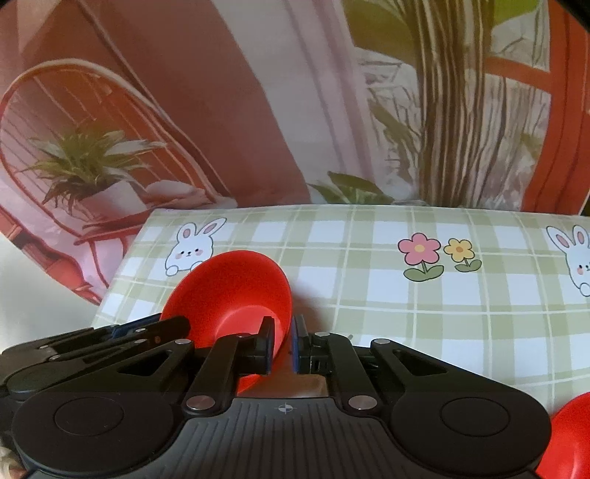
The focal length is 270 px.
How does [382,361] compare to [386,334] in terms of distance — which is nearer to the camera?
[382,361]

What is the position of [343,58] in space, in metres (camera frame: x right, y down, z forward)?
(0.053, -0.167, 0.185)

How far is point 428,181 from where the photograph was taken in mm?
283

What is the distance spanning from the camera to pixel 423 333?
0.19 m

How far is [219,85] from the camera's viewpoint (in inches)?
8.92

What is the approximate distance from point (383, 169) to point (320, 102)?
0.11 m

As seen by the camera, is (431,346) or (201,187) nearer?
(431,346)

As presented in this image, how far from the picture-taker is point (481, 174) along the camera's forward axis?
0.24m

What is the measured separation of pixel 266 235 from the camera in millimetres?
314

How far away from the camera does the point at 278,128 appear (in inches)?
10.59

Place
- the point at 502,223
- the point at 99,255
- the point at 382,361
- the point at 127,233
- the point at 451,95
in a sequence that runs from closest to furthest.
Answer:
the point at 382,361 → the point at 451,95 → the point at 502,223 → the point at 127,233 → the point at 99,255

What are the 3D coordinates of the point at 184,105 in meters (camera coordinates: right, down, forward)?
(-0.102, -0.161, 0.251)

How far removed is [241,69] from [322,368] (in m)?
0.25

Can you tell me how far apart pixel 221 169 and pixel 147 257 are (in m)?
0.16

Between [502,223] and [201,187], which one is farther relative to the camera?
[201,187]

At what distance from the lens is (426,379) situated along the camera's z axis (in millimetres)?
60

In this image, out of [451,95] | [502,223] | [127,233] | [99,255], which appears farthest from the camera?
[99,255]

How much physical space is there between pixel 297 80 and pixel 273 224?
0.538ft

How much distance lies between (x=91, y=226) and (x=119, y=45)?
43.0cm

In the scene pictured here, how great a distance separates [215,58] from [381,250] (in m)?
0.24

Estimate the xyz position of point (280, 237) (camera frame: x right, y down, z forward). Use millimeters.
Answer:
(1, -22, 304)

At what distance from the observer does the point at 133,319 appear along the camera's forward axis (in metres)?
0.30

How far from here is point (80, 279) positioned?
2.190 ft
